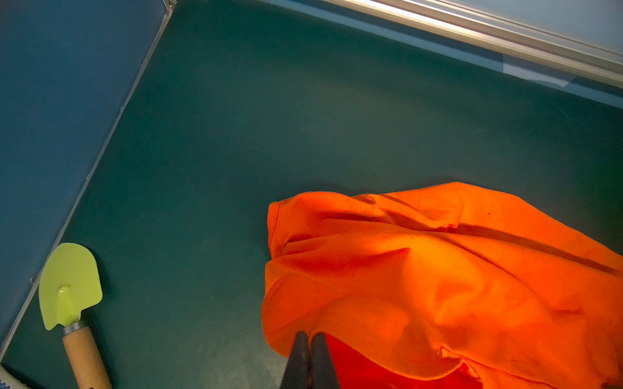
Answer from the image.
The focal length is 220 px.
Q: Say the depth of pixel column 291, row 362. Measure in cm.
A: That's 7.3 centimetres.
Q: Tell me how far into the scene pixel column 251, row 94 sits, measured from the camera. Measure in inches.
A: 14.0 inches, roughly.
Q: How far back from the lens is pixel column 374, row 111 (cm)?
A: 37.2 centimetres, roughly.
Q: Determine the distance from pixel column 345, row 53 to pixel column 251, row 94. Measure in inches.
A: Just about 7.4 inches.
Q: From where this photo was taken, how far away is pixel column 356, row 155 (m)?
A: 0.349 metres from the camera.
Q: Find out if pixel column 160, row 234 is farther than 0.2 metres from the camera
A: yes
